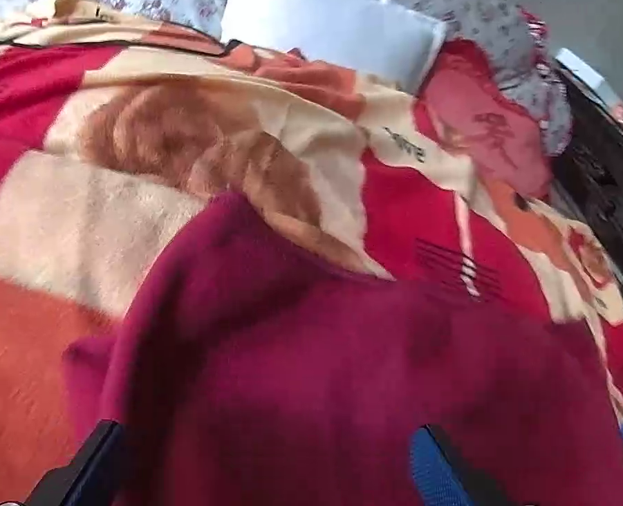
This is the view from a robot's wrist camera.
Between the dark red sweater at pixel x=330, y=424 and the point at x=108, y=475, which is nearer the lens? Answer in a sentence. Depth-wise, of the point at x=108, y=475 and the dark red sweater at pixel x=330, y=424, the nearer is the point at x=108, y=475.
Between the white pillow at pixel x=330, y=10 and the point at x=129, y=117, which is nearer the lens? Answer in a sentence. Depth-wise, of the point at x=129, y=117 and the white pillow at pixel x=330, y=10, the nearer is the point at x=129, y=117.
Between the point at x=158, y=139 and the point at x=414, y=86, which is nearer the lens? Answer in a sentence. Depth-wise, of the point at x=414, y=86 and the point at x=158, y=139, the nearer is the point at x=158, y=139.
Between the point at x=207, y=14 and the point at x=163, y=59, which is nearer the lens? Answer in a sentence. Depth-wise, of the point at x=163, y=59 and the point at x=207, y=14, the nearer is the point at x=163, y=59.
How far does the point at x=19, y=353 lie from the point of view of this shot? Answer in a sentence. Measured from the camera, the point at x=19, y=353 is 143 millimeters away.
